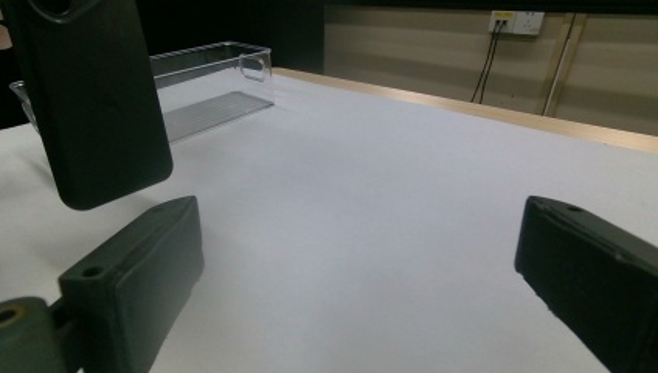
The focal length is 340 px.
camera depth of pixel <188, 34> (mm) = 964
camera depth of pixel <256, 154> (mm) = 349
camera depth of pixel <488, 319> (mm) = 180
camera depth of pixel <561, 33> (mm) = 1204
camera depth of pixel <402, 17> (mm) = 1469
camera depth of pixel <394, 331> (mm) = 176
